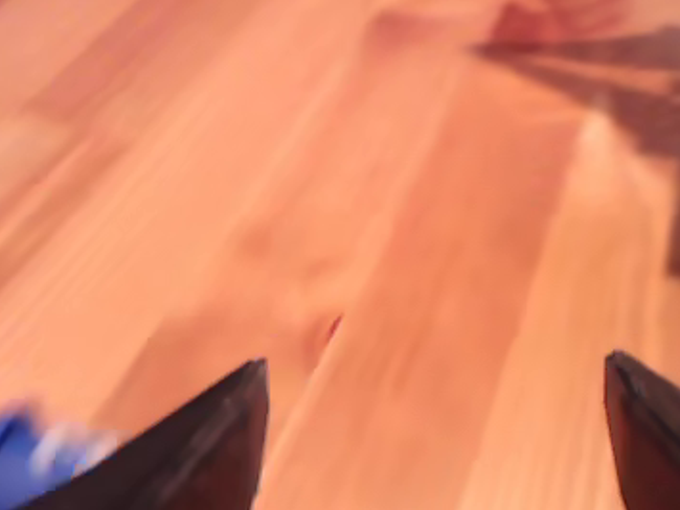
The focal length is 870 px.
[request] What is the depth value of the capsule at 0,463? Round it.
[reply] 18 centimetres.
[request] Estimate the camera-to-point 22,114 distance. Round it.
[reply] I'd say 31 centimetres.
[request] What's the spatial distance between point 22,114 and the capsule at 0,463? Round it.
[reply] Around 16 centimetres, point to point.
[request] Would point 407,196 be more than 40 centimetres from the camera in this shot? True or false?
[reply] false
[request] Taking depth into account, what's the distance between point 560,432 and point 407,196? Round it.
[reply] Close to 9 centimetres.
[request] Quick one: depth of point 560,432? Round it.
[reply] 22 centimetres from the camera.
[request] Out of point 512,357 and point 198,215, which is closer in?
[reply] Point 512,357 is closest.
